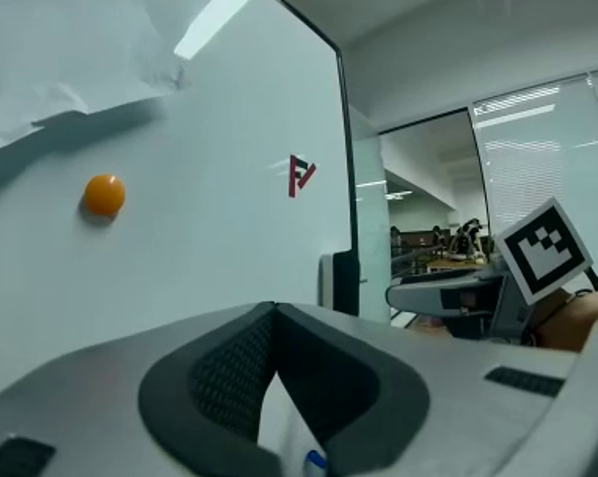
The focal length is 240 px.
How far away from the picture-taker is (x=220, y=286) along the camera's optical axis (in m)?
0.225

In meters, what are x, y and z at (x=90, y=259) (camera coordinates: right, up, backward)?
(-0.150, -0.022, -0.138)

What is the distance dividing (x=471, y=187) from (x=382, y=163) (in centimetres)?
91.4

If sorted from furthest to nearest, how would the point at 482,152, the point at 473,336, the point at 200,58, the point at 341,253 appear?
the point at 482,152 → the point at 341,253 → the point at 473,336 → the point at 200,58

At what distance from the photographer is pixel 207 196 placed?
212 mm

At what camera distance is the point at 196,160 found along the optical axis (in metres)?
0.200

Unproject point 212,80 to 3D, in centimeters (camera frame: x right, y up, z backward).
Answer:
(-9.1, 16.6, -20.5)

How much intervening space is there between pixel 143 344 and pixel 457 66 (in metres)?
2.743

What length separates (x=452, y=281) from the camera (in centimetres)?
22.3

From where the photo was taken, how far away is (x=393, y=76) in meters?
2.072

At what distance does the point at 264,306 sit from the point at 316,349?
0.104ft

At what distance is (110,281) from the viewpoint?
15.0cm

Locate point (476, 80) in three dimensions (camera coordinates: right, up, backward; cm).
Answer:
(165.4, 132.1, -158.7)

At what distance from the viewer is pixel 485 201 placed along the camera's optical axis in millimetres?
1727

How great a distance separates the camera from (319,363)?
0.285ft

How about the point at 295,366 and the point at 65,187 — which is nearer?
the point at 295,366

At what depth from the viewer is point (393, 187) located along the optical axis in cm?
252.9

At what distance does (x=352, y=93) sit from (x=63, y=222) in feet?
9.529

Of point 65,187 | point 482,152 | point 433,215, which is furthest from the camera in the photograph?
point 433,215

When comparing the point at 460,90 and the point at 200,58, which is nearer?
the point at 200,58

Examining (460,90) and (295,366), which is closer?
(295,366)

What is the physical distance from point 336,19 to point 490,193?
2272mm

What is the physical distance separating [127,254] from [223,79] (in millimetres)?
206
